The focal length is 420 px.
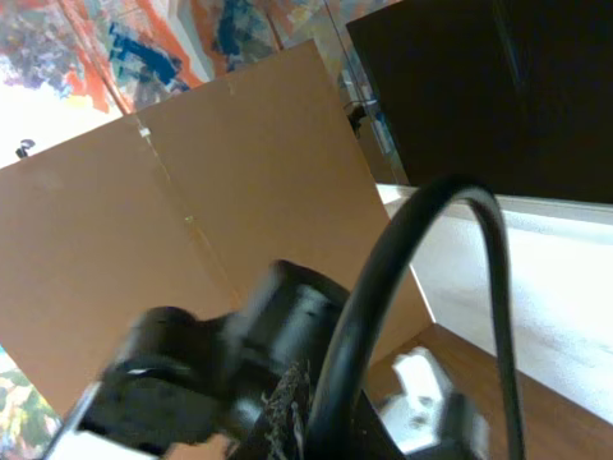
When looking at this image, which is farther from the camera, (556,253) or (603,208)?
(556,253)

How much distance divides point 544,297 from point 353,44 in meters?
0.65

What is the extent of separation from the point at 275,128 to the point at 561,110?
0.84 metres

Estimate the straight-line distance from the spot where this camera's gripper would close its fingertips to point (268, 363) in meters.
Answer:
0.17

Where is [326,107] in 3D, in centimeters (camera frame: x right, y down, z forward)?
(4.6, -27.1, 92.0)

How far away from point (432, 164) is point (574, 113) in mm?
511

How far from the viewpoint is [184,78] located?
2142 millimetres

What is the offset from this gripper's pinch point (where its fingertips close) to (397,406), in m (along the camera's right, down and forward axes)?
(0.050, 0.070, 0.148)

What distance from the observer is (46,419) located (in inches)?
83.92

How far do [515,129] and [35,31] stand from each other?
204.3 centimetres

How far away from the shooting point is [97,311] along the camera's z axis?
82.2cm

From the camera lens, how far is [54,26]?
191.0cm

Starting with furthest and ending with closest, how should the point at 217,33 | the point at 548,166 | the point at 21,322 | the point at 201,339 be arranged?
the point at 217,33, the point at 548,166, the point at 21,322, the point at 201,339

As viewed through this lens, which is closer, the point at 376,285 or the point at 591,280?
the point at 376,285

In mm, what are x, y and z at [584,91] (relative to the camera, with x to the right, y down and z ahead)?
(810, -404, 1157)

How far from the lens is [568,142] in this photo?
117.3 cm

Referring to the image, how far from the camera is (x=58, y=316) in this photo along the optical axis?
2.620ft

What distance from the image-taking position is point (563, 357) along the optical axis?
681mm

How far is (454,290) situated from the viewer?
36.40 inches

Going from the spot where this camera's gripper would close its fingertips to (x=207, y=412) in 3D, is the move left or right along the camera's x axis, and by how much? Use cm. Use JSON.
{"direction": "left", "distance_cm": 6.0}

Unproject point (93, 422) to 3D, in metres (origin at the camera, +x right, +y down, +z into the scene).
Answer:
(-0.117, 0.106, 0.233)

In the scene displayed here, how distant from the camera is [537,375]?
0.78 meters

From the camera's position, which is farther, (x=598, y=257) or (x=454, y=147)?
(x=454, y=147)

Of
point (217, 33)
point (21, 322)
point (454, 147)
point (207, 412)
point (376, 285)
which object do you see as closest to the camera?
point (376, 285)

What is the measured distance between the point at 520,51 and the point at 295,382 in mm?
1238

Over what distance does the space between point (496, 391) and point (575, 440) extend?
0.545 ft

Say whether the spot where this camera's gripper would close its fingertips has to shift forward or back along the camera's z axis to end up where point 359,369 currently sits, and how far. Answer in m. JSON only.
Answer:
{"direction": "back", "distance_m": 0.018}
